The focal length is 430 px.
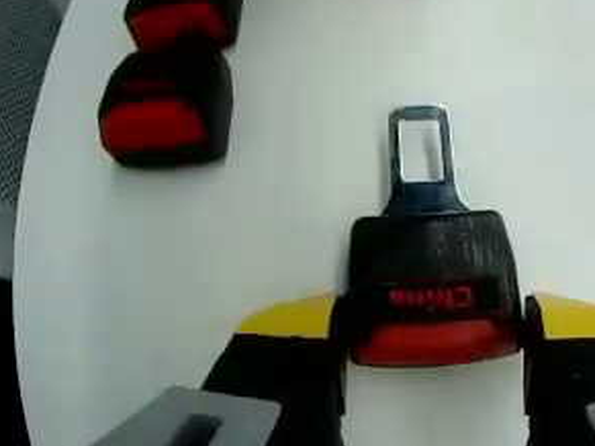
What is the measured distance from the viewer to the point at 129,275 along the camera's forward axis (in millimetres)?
167

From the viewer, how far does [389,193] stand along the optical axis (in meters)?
0.156

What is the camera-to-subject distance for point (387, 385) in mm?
137

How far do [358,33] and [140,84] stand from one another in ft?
0.329

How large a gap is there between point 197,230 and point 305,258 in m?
0.044

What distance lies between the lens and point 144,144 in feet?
0.517

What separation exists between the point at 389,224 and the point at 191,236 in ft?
0.255

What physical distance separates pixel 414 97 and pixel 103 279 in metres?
0.151

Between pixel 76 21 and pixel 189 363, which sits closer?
pixel 189 363

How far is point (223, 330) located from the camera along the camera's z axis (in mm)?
153

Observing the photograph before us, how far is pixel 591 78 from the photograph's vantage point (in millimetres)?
152

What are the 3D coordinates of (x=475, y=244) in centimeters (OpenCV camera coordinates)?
(5.2, 0.8, 12.3)

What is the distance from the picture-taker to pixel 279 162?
169 mm

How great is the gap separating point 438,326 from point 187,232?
0.327 feet

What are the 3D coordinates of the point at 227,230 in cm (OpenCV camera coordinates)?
(-2.7, 0.3, 16.4)

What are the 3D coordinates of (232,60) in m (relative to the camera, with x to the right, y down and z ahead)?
(-0.033, -0.072, 0.190)

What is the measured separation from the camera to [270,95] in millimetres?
179

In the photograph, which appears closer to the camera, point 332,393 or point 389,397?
point 332,393

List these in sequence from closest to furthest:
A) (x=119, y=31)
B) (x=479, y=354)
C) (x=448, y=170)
(x=479, y=354), (x=448, y=170), (x=119, y=31)

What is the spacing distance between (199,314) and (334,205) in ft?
0.214

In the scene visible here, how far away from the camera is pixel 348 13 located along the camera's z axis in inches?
7.36

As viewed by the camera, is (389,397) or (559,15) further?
(559,15)

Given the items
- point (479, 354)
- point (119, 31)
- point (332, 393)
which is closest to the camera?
point (332, 393)
